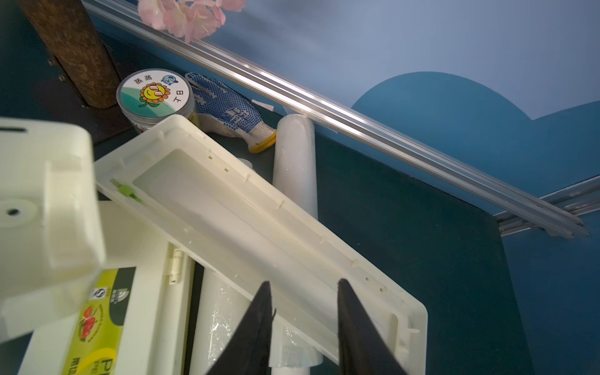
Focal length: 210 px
The jaws are nearer to one of the lid located at column 178, row 180 and the small jar, namely the lid.
